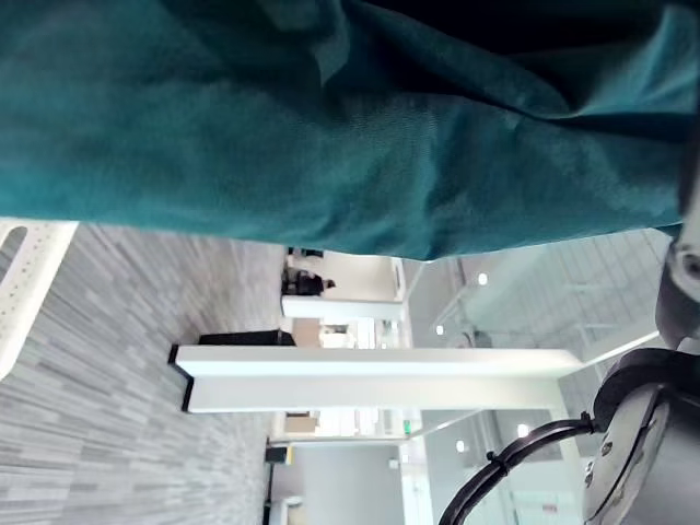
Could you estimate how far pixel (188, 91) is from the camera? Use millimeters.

That's 84 mm.

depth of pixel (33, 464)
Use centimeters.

It's 106.9 cm away.

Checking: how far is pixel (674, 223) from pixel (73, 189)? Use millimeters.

Roughly 196 mm in a straight line.

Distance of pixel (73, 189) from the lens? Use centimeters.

Around 9.4 cm.

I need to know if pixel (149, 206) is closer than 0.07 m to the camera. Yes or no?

No

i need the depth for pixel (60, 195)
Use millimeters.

The depth is 96 mm.

